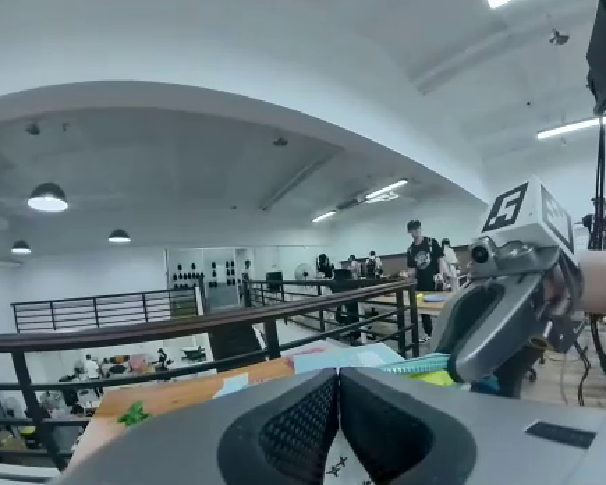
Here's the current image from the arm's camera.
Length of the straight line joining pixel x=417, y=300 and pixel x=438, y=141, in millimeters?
2000 millimeters
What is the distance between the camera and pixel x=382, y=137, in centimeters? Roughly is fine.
161 centimeters
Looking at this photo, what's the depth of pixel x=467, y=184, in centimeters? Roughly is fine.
254 centimeters
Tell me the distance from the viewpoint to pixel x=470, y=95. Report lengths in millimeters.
2133 millimeters
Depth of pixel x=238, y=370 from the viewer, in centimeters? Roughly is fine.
79 centimeters
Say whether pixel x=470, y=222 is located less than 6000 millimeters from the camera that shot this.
yes
